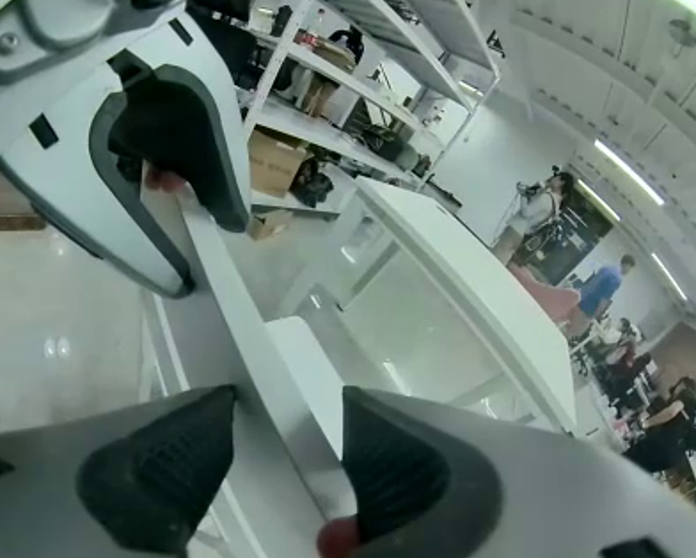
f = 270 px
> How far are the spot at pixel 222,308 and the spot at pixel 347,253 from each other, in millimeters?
1987 millimeters
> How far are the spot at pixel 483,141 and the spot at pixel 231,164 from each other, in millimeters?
6904 millimeters
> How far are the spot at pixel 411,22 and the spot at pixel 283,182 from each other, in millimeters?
6241 millimeters
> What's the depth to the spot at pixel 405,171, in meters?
2.451 meters
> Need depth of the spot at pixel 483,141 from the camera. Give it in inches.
215.3 inches
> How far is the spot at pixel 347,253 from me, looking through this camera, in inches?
82.3 inches
